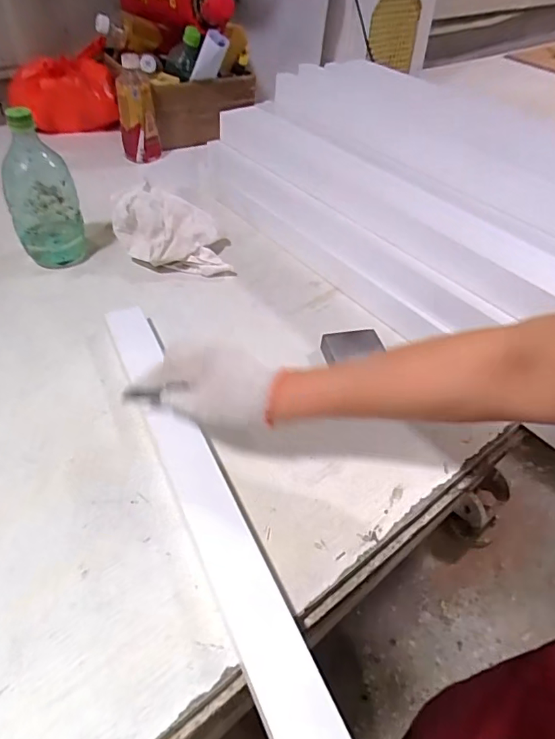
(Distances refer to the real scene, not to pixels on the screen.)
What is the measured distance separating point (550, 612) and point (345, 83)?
1293 millimetres

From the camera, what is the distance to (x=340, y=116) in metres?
0.82

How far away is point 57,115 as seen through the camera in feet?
3.65

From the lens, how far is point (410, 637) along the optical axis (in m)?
1.18

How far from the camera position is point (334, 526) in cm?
46.4

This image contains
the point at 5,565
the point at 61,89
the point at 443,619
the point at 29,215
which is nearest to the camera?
the point at 5,565

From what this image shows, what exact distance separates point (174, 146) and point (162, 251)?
0.46 m

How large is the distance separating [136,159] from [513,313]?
2.684 ft

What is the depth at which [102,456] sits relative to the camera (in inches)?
19.86

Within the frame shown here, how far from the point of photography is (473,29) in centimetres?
196.7

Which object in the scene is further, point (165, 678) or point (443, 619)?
point (443, 619)

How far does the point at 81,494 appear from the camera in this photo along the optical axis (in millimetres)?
473

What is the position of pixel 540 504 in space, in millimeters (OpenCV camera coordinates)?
(744, 383, 1413)

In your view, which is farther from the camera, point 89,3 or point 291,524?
point 89,3

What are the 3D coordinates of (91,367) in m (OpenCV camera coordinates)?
(-0.220, -0.003, 0.593)

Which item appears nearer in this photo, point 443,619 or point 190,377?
point 190,377

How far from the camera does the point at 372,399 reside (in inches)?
16.59

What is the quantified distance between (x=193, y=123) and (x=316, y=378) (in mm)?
859

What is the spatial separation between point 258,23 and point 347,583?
4.110 ft

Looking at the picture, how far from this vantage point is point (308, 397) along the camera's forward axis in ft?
1.41

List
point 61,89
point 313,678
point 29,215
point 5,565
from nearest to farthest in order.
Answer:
1. point 313,678
2. point 5,565
3. point 29,215
4. point 61,89

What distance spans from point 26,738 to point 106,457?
0.756 ft

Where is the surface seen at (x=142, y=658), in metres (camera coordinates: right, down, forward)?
(-0.101, 0.218, 0.376)
